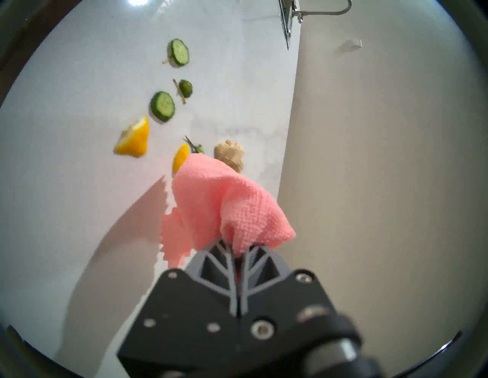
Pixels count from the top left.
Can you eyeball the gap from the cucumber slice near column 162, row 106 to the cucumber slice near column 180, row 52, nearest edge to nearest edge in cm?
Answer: 4 cm
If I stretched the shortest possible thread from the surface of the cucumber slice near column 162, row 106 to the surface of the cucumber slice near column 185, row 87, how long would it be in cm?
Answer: 3 cm
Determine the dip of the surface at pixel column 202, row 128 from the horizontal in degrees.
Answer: 0°
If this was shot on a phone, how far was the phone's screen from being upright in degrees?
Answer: 20°
